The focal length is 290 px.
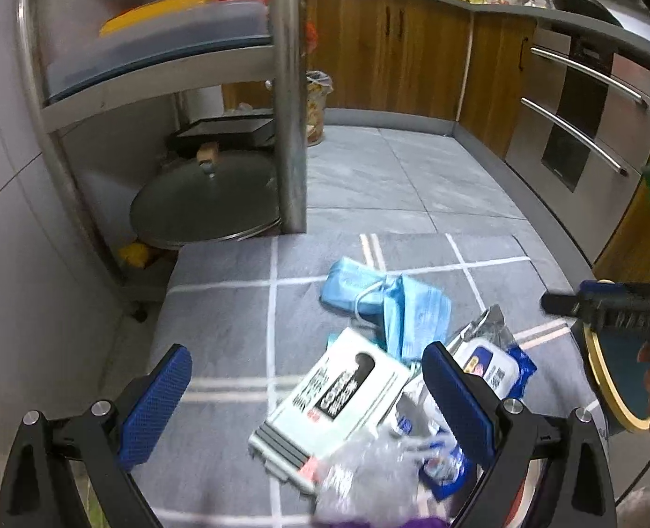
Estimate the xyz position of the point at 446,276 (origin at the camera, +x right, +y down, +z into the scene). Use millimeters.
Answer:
(154, 16, 343)

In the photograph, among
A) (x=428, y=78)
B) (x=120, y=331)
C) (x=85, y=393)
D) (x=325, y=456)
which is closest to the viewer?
(x=325, y=456)

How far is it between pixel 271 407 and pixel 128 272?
404 millimetres

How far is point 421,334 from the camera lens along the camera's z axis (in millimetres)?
249

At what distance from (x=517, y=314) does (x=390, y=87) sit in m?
1.287

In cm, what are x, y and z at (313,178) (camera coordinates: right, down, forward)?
(-3.8, -29.3, 95.5)

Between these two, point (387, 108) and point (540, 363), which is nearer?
point (540, 363)

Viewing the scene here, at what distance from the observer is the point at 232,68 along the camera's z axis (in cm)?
22.6

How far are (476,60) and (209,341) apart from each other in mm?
1541

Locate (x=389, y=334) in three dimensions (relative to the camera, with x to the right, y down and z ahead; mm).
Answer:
(59, 63, 250)

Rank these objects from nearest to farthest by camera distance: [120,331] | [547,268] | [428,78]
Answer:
[120,331]
[547,268]
[428,78]

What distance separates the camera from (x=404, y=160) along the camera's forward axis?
3.615ft

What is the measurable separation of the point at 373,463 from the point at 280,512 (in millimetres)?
88

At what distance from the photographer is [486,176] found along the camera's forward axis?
1.089 meters

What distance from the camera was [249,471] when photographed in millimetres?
181

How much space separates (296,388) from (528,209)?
1.068m

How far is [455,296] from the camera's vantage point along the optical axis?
322 millimetres

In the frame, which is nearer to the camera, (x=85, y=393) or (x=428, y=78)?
(x=85, y=393)

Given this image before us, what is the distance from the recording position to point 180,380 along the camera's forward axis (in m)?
0.093

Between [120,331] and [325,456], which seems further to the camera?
[120,331]

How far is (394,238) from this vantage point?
38.7 cm

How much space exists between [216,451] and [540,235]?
1094mm

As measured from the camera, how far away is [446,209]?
34.22 inches
